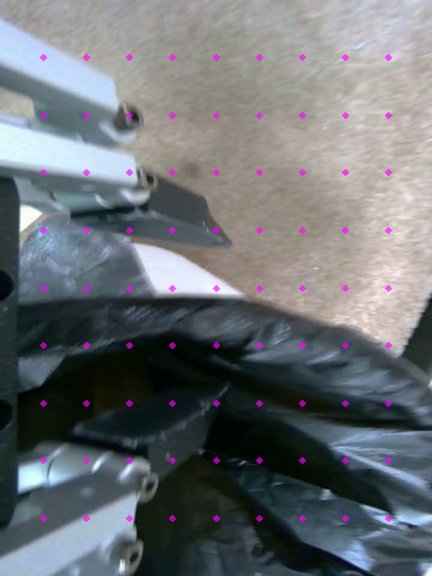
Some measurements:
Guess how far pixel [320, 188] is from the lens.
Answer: 14.6 in.
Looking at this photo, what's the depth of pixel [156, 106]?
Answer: 12.1 in.
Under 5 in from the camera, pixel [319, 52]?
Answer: Nope.
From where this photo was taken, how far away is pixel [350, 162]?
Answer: 14.4 in.
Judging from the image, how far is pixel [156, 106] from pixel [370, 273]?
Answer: 11.7 in.
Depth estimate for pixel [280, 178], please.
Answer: 14.1 in.
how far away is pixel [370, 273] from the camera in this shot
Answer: 16.6 in.
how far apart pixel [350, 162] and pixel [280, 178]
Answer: 2.8 in.
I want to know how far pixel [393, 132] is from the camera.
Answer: 14.2 in.
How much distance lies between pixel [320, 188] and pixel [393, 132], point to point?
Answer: 3.7 in.
